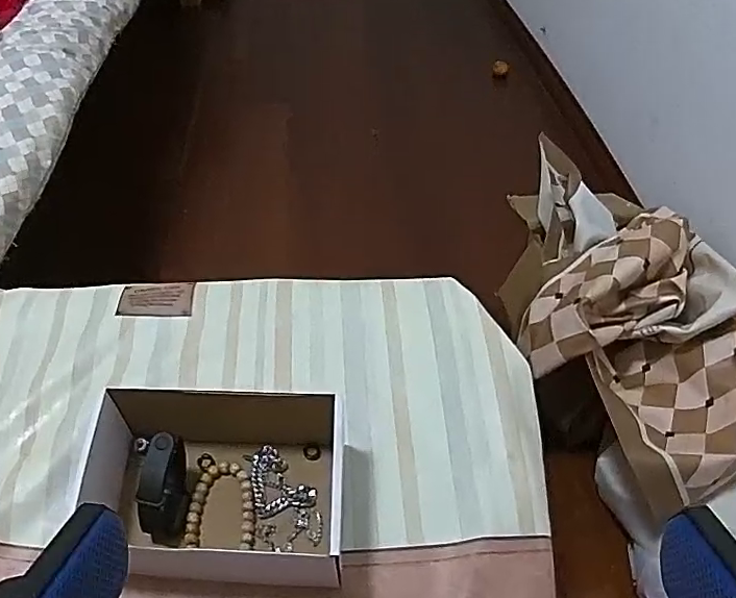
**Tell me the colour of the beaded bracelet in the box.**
Light brown

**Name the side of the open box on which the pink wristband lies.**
The wristband is black, on the left side.

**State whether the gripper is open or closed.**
Open

**Depth of the open cardboard box at 106,452 from the viewer?**
0.442 m.

